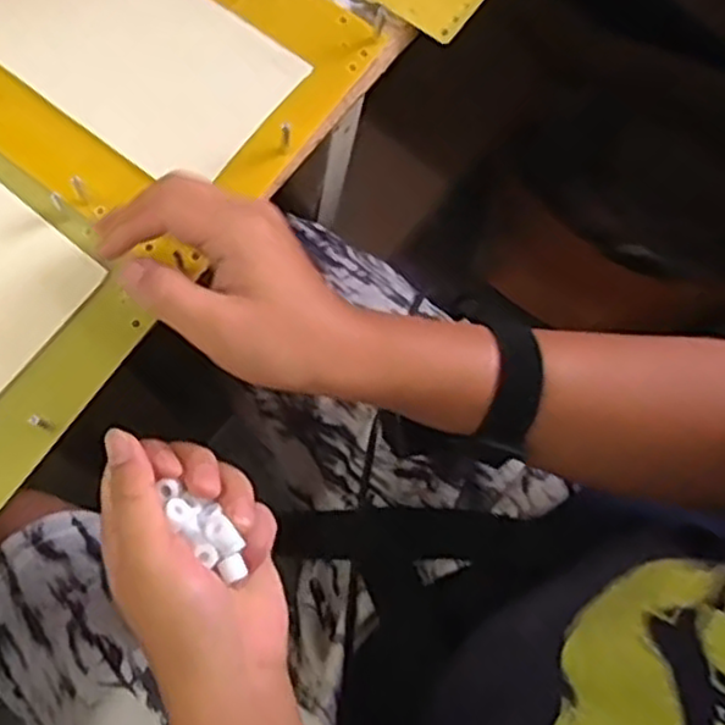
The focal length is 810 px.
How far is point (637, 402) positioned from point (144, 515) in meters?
0.236

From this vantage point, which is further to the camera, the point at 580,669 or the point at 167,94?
the point at 167,94

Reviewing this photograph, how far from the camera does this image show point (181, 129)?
1.448ft

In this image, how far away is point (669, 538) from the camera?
44.5cm

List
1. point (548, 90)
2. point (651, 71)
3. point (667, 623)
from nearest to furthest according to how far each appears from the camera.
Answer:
point (667, 623) → point (651, 71) → point (548, 90)

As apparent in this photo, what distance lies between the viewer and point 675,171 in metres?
1.123

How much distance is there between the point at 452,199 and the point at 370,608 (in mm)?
736

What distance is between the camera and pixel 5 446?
397 mm

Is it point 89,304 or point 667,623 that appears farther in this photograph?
point 89,304

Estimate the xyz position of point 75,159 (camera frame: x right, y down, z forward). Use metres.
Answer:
(-0.161, -0.113, 0.430)

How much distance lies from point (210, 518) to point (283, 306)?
99 millimetres

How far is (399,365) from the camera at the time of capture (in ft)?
1.274

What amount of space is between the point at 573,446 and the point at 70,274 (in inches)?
10.59

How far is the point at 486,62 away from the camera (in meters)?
1.135

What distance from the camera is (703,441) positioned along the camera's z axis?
1.355 ft

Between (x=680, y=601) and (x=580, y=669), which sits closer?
(x=680, y=601)

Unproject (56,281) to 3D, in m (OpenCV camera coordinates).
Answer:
(-0.163, -0.043, 0.415)

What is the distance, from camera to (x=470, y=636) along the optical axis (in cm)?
47.0

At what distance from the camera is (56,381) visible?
0.409 metres

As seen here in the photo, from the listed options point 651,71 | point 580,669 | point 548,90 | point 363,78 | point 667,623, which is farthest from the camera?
point 548,90

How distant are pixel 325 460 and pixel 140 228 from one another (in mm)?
276

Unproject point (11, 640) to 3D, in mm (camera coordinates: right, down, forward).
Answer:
(-229, 178, 534)

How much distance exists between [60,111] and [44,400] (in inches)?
6.52
